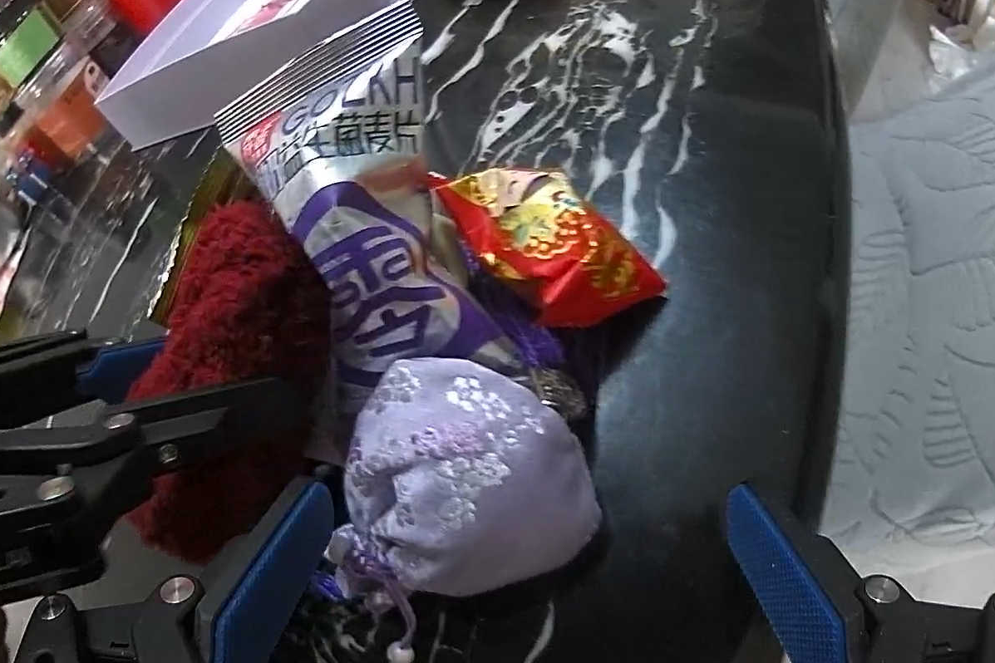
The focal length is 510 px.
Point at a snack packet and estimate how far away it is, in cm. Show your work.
Location: (529, 228)
Edges: (499, 279), (583, 200)
Size in the image = sqrt((583 - 499)**2 + (279 - 200)**2) = 115 px
Actual size ~ 3.2 cm
Distance from the camera = focal length * actual size / size in the image = 510 * 3.2 / 115 = 14.2 cm
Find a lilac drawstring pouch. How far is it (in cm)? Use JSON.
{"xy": [468, 483], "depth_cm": 10.3}
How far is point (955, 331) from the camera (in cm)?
26.9
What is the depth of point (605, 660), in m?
0.120
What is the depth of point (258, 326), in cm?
11.4
